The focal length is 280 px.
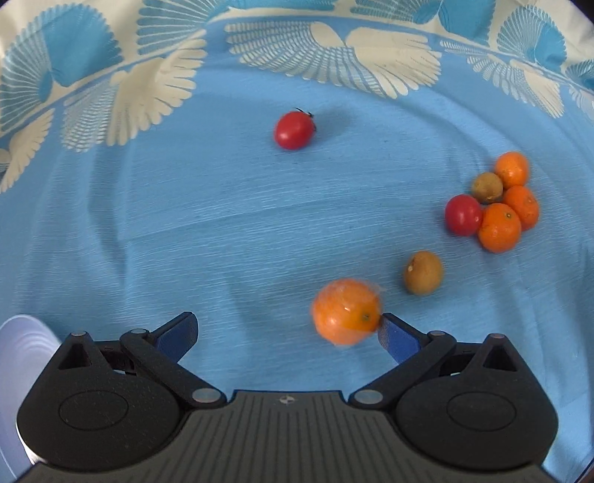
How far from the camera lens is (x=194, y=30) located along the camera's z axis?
24.9cm

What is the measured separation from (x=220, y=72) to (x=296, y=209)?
0.185 m

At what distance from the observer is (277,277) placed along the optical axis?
0.174 metres

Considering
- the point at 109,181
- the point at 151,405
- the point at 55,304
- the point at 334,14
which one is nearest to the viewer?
the point at 151,405

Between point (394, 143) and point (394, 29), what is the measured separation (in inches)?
8.23

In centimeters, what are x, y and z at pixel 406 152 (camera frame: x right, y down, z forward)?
(9.5, -7.8, 20.2)

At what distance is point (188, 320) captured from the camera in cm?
12.3

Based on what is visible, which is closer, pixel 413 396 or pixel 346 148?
pixel 413 396

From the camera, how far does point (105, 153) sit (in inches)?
8.74

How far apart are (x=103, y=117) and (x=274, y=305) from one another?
286 mm

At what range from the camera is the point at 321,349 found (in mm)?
156

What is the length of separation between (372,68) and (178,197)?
23.7cm

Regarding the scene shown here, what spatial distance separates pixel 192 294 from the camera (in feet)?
0.568

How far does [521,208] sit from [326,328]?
17.9 centimetres

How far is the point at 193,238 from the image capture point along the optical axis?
0.188 metres

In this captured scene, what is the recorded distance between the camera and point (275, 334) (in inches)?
6.34

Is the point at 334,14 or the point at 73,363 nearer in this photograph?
the point at 73,363

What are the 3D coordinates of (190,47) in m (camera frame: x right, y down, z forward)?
(-0.116, -0.235, 0.243)

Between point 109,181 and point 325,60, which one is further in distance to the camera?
point 325,60

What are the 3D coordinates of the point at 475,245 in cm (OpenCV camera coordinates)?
(13.7, -0.2, 17.2)

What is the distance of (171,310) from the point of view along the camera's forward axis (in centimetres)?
17.0

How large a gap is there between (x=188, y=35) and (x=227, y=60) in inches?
3.36

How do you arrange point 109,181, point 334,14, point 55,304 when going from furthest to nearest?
point 334,14
point 109,181
point 55,304
